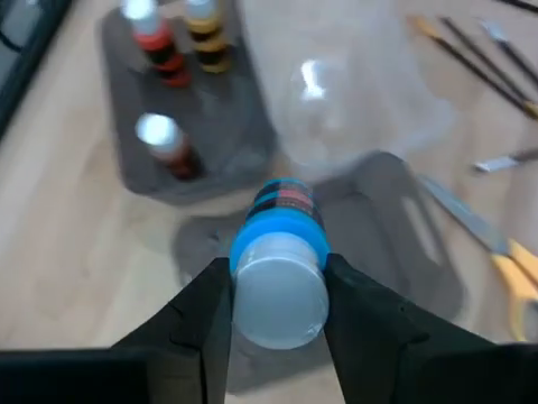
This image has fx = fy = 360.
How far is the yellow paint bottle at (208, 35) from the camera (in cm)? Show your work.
Physical size: about 3.3 cm
Opposite edges: (191, 39), (223, 32)
Apparent size = sqrt((223 - 191)^2 + (39 - 32)^2) = 33 px
Depth = focal length * physical size / apparent size = 360 * 3.3 / 33 = 36.0 cm
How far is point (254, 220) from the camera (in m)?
0.117
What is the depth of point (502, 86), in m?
0.385
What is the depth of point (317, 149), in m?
0.392
